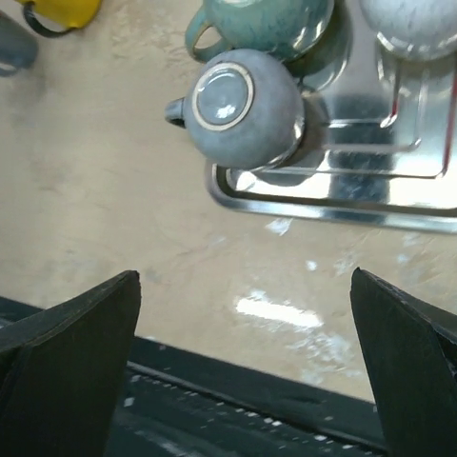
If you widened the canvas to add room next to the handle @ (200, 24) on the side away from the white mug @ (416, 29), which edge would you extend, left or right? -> left
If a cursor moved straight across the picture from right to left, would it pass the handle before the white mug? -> no
